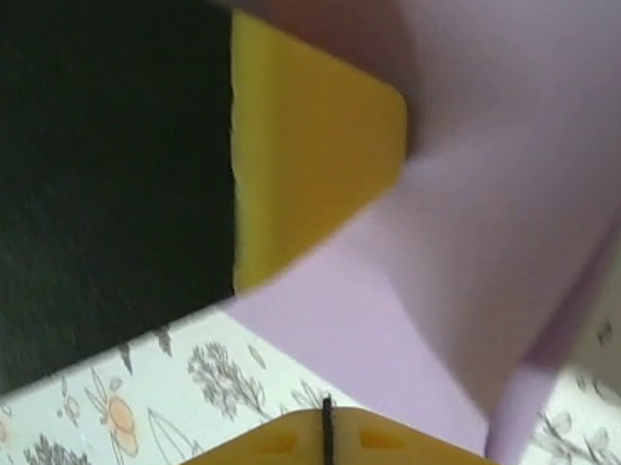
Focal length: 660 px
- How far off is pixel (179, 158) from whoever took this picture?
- 3 in.
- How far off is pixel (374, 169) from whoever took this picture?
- 4 in.
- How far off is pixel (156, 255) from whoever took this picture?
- 3 in.
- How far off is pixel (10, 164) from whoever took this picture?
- 3 in.
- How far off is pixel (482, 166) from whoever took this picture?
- 4 in.
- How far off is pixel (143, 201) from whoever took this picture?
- 3 in.
